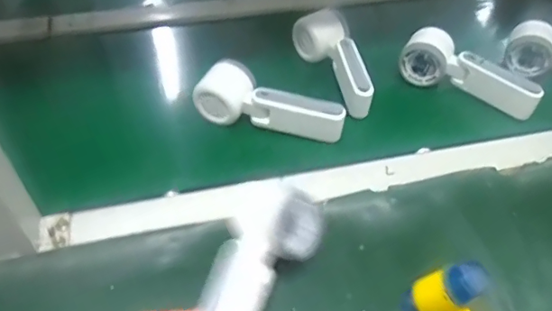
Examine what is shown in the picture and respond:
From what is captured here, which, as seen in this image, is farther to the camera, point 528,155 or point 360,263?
point 528,155

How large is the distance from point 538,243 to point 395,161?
0.503 feet

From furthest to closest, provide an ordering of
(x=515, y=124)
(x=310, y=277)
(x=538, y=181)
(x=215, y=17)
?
(x=215, y=17)
(x=515, y=124)
(x=538, y=181)
(x=310, y=277)

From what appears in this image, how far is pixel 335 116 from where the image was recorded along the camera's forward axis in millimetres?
524

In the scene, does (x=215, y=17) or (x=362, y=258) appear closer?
(x=362, y=258)

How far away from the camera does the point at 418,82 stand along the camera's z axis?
24.55 inches

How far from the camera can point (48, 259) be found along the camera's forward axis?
42.3cm

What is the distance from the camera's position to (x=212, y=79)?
53.9 centimetres

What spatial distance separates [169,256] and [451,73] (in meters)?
0.40

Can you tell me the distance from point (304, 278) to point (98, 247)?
181mm

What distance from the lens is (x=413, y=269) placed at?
447 mm

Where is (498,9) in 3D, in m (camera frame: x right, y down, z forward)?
(0.391, -0.257, 0.883)

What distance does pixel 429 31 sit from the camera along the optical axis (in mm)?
618

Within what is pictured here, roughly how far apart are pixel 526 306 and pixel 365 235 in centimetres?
14.5

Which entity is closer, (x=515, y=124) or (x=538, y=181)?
(x=538, y=181)

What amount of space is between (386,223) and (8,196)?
327 millimetres

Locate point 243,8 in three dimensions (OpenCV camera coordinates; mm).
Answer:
(-49, -217, 741)

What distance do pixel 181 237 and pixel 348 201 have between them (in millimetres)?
162

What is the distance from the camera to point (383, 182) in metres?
0.52

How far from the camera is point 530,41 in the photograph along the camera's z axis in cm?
60.7

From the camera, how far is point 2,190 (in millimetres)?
394

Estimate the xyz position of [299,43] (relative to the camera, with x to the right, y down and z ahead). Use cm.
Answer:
(2.9, -14.2, 64.0)

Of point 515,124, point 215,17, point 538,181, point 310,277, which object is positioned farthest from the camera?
point 215,17
